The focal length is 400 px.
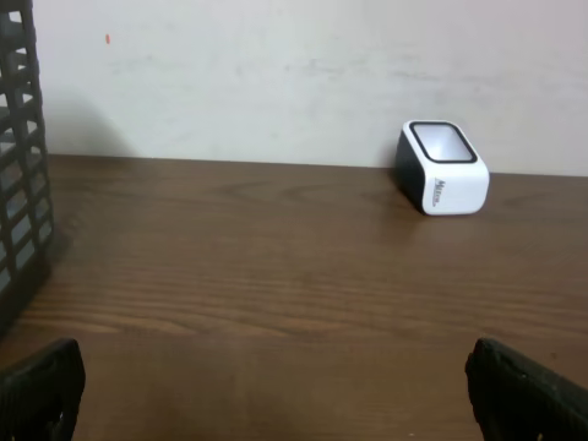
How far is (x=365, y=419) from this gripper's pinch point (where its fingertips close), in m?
0.205

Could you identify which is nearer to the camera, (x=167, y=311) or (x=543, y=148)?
(x=167, y=311)

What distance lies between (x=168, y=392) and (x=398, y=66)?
1.640 ft

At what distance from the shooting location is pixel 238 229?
450mm

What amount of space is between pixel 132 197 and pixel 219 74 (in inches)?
8.14

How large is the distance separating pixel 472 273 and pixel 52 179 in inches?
20.69

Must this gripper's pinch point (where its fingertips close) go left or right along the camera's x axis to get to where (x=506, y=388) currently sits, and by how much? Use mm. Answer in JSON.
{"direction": "right", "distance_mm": 47}

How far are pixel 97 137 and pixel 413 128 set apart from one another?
1.479 ft

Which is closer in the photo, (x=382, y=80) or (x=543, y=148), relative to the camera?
(x=382, y=80)

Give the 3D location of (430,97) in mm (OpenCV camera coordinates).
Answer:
(197, -178, 587)

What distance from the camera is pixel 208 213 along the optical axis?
18.63 inches

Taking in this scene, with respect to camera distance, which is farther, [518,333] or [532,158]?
[532,158]

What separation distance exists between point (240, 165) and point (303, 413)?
15.93 inches

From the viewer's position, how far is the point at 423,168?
0.495m

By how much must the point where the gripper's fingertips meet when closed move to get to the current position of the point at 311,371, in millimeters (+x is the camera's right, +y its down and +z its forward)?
(19, 78, 201)

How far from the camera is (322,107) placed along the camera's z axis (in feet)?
1.902

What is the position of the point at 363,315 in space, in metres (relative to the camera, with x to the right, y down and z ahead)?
(0.060, 0.083, 0.350)

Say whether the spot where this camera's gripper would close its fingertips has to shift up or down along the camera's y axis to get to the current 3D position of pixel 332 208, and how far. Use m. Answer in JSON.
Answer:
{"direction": "up", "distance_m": 0.049}

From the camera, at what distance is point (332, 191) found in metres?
0.553

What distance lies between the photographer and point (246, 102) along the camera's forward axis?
56.5 centimetres

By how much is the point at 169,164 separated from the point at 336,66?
277 millimetres

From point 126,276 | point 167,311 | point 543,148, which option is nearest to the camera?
point 167,311

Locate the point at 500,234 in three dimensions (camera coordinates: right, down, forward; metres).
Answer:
(0.247, 0.017, 0.490)

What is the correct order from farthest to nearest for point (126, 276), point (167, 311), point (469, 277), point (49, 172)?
point (49, 172) → point (469, 277) → point (126, 276) → point (167, 311)

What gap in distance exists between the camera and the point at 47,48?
50.4 centimetres

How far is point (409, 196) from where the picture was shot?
1.827 ft

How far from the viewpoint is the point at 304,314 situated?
1.131 feet
